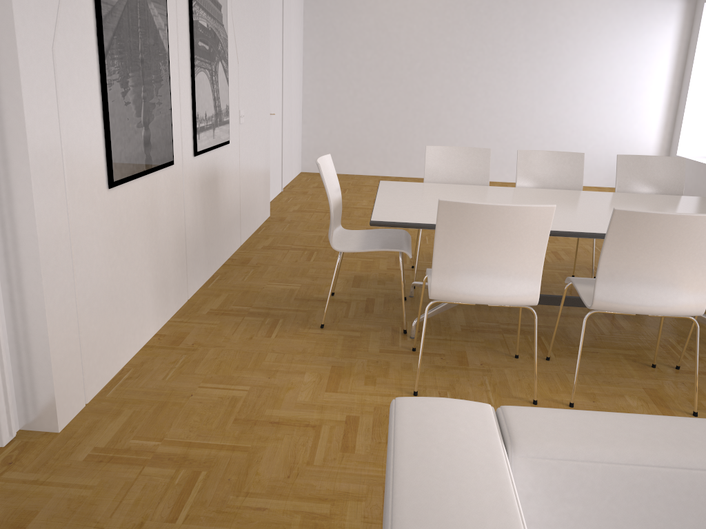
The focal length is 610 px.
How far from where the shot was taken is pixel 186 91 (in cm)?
360

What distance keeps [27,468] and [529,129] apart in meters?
7.78

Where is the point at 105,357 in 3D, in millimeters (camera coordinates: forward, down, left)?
(2766, 481, 1121)

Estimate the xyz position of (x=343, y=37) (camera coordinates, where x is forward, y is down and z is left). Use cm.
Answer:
(846, -297, 14)

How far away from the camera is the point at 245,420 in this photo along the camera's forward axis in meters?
2.55

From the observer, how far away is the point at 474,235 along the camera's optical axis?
101 inches

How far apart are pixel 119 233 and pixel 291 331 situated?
3.58 feet

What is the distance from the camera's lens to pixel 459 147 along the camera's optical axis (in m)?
4.47

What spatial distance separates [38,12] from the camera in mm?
2118

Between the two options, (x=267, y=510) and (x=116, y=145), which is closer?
(x=267, y=510)

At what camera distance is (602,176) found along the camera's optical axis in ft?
28.5

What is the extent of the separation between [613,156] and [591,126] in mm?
547

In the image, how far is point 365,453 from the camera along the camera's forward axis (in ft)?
7.72

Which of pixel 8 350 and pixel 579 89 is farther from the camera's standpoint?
pixel 579 89

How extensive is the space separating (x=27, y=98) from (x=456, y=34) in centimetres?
716

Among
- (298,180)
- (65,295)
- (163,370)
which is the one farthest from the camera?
(298,180)

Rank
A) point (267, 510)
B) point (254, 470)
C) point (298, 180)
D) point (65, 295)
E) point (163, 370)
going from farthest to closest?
point (298, 180)
point (163, 370)
point (65, 295)
point (254, 470)
point (267, 510)

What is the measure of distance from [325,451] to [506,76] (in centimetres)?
720

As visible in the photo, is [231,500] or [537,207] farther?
[537,207]

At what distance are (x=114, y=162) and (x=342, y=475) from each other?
1.65 metres

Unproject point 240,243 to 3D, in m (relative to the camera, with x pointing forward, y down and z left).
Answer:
(5.06, -0.07, 0.93)

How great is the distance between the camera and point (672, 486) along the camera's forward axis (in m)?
0.94

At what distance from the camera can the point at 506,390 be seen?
9.43 feet
